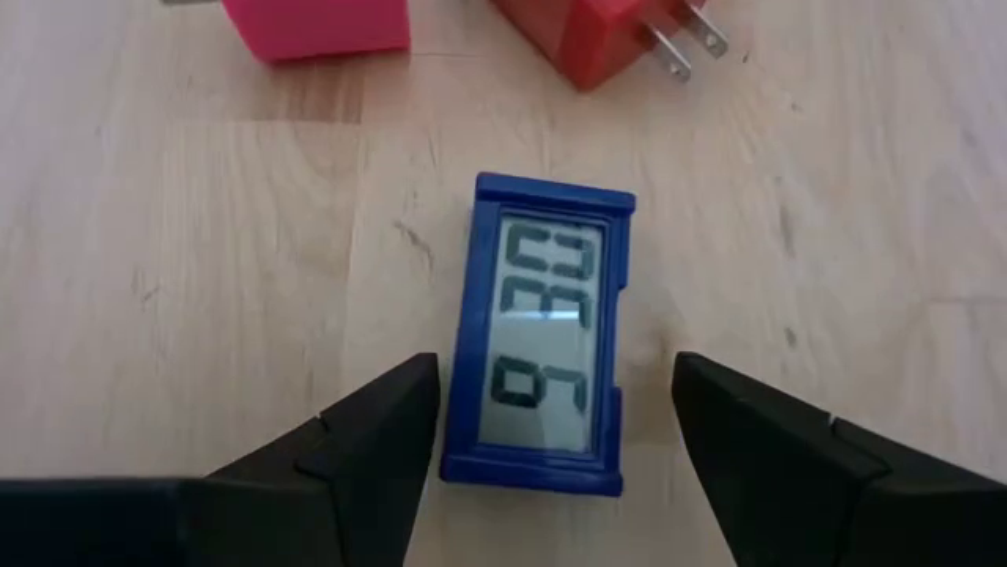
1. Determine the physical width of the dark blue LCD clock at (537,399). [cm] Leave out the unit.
3.1
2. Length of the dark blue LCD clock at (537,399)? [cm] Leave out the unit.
6.0
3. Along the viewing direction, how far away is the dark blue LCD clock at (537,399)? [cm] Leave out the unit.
9.8
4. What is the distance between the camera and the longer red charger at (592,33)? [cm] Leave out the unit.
11.4
